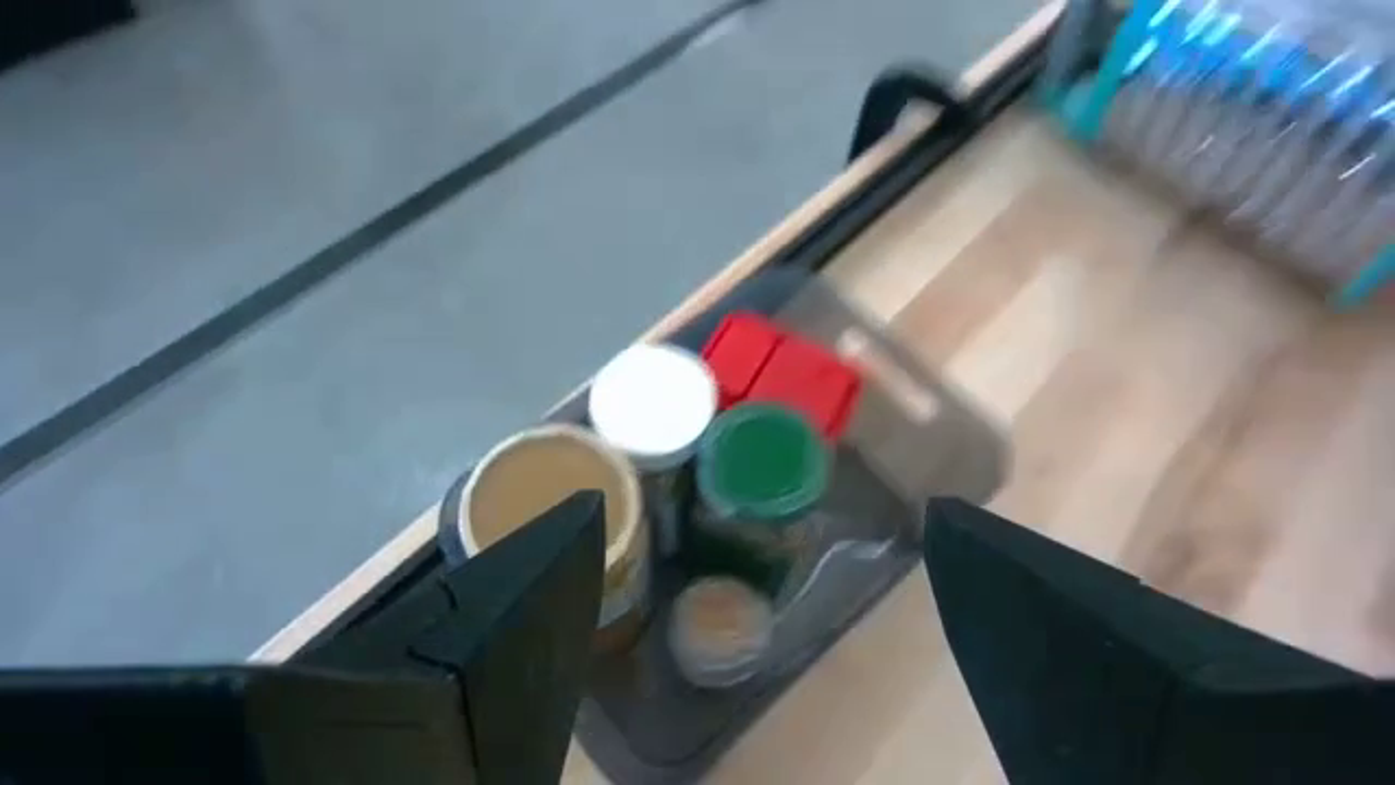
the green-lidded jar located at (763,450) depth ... 0.25 metres
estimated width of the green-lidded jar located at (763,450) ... 0.04 metres
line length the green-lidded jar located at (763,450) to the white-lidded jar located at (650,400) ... 0.04 metres
